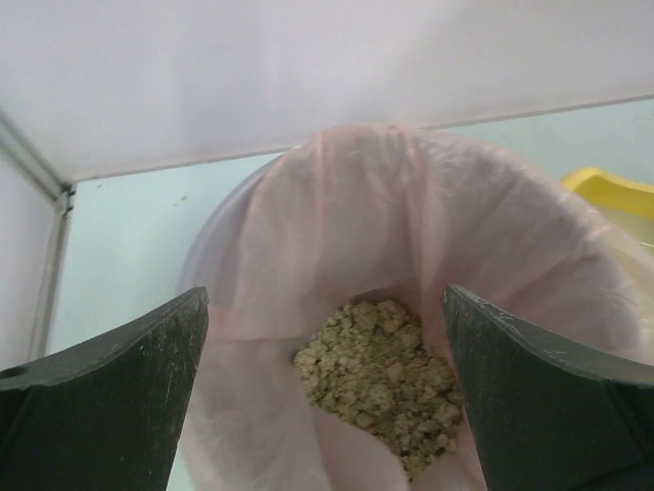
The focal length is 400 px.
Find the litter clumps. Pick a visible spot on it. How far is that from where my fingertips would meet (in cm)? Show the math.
Where the fingertips would meet: at (325, 296), depth ~ 14.9 cm
Litter clumps: at (382, 380), depth ~ 35.6 cm
Forward = object depth - fingertip depth = 35.6 - 14.9 = 20.7 cm
Right of the fingertips ~ 4.9 cm
Down from the fingertips ~ 9.9 cm
Straight-line distance = sqrt(forward**2 + right**2 + down**2) = sqrt(20.7**2 + 4.9**2 + 9.9**2) = 23.5 cm
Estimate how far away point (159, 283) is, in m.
0.44
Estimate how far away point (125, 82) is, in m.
0.43
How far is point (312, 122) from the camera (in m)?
0.53
